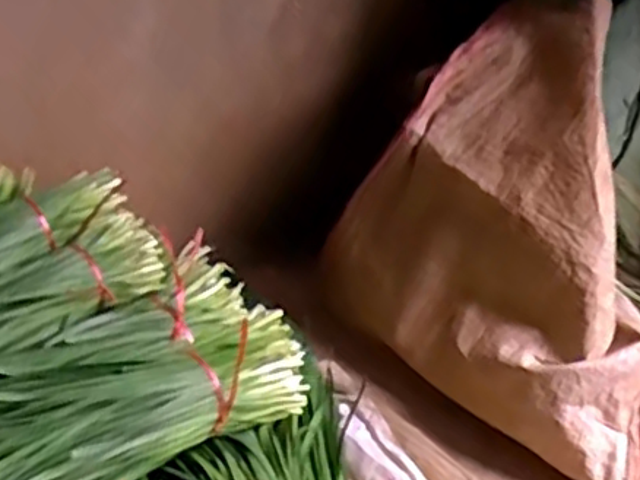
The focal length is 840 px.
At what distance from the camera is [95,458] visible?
0.684 metres

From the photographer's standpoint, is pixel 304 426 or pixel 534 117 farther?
pixel 534 117

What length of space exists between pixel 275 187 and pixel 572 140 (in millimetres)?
674

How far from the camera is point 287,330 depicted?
0.828 meters

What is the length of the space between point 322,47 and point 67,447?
3.073 feet

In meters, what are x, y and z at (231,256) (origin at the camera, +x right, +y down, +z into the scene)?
(-0.140, 0.025, 1.325)

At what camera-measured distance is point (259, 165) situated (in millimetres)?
1584

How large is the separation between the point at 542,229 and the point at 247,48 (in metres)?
0.591

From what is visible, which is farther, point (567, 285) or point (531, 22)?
point (531, 22)

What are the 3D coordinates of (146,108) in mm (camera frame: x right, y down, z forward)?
(-286, -217, 1386)

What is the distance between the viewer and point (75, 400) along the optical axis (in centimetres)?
70.9

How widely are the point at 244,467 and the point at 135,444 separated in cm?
9.9

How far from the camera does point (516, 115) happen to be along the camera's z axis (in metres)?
1.177

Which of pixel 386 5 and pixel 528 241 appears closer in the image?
pixel 528 241

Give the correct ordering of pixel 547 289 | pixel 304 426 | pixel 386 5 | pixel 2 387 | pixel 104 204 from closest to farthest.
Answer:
pixel 2 387 < pixel 304 426 < pixel 104 204 < pixel 547 289 < pixel 386 5

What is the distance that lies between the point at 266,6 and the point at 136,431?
825mm

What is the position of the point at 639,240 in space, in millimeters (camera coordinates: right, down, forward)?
(483, 0, 1271)

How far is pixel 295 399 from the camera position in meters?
0.828

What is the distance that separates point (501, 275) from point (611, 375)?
18.5cm

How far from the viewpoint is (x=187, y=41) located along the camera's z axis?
1336 millimetres

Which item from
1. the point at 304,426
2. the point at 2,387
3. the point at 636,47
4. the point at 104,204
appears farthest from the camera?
the point at 636,47

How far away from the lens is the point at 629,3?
125.7cm

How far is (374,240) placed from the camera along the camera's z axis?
1.233 metres
